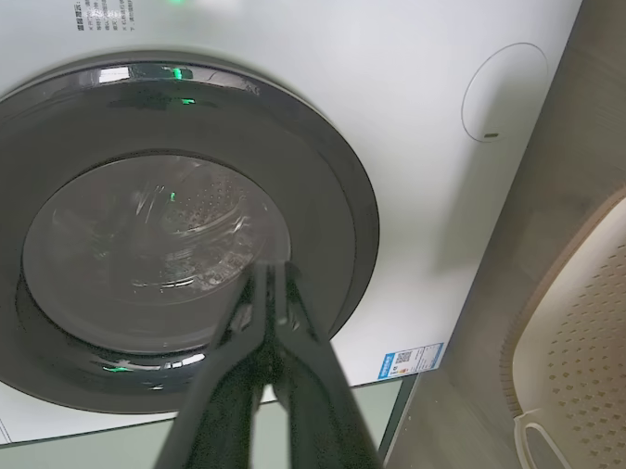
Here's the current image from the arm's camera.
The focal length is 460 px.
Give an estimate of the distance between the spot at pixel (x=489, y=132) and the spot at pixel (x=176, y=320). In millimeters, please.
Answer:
~442 millimeters
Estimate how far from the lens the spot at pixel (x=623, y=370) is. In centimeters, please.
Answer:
~47.6 centimeters
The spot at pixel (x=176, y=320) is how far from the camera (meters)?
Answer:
~0.586 meters
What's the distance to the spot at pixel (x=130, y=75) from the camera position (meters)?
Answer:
~0.355 meters
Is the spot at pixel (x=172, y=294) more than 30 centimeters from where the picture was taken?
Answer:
Yes
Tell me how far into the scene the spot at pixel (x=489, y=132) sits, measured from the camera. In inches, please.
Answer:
~20.9 inches
